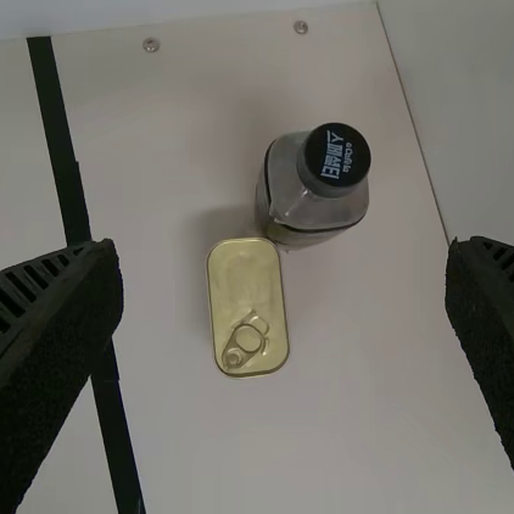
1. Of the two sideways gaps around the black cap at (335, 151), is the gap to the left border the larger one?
yes
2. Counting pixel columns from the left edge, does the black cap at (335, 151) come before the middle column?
no
